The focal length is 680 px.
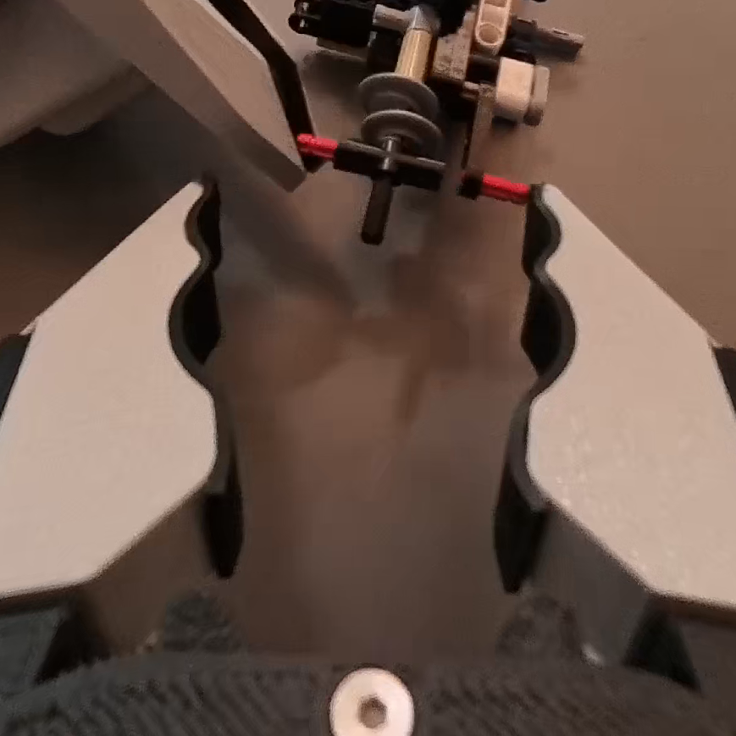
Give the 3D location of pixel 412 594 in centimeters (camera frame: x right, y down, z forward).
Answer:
(1.0, 4.6, 15.9)

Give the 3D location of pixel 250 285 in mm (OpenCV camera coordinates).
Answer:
(-29, -23, 171)

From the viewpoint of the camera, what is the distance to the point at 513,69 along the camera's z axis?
147 mm

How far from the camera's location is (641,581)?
6.7 centimetres

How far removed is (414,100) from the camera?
0.472 feet

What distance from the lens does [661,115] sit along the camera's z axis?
0.199 m

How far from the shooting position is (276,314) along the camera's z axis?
170 millimetres

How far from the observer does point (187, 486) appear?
0.244ft

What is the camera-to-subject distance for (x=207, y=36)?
119mm

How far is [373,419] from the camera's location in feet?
0.547

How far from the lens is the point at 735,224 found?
192 mm
